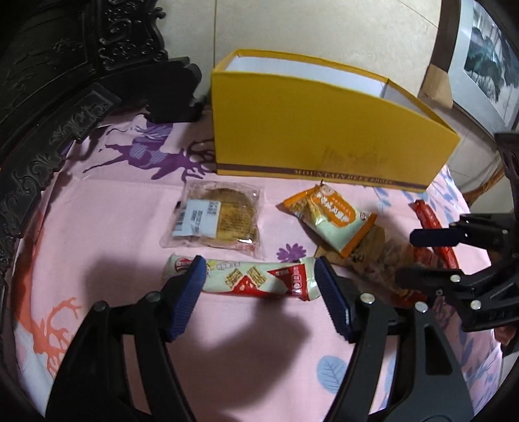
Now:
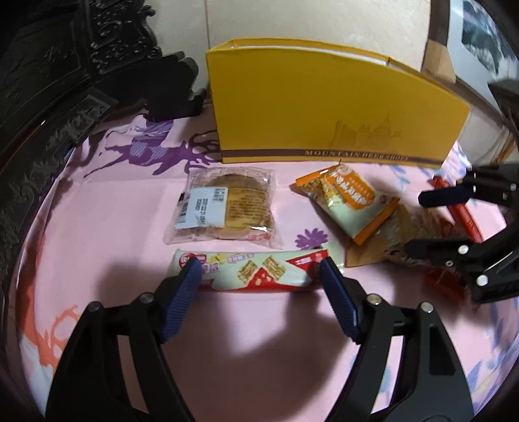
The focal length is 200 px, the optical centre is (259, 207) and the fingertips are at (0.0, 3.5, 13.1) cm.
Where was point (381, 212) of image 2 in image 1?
[361, 228]
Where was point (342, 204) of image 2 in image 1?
[327, 222]
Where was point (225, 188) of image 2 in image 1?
[219, 202]
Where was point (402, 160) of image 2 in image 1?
[386, 183]
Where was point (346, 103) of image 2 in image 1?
[336, 131]
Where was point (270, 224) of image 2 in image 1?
[256, 237]
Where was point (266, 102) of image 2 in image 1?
[263, 124]
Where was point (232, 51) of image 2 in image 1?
[235, 74]
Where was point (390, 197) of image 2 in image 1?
[368, 214]
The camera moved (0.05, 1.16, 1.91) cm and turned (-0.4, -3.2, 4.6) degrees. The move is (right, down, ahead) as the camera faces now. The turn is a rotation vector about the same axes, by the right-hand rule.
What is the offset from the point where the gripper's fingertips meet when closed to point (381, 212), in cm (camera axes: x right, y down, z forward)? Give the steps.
Match in image 1: (361, 228)
Lens distortion: too large to triangulate
Estimated depth ≈ 13.8 cm
Right of the camera ≈ 9.8 cm
Down from the camera ≈ 0.4 cm
From the fingertips = (right, down, depth) − fingertips = (9.8, 0.4, 13.8) − (0.0, 3.5, 13.1) = (9.8, -3.1, 0.7) cm
Would the fingertips close on that exact spot? no
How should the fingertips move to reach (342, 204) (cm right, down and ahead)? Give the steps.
Match in image 1: (327, 222)
Lens distortion: too large to triangulate
Estimated depth ≈ 15.2 cm
Right of the camera ≈ 6.7 cm
Down from the camera ≈ -0.2 cm
From the fingertips = (right, down, depth) − fingertips = (6.7, -0.2, 15.2) − (0.0, 3.5, 13.1) = (6.7, -3.7, 2.1) cm
Would the fingertips close on that exact spot? no
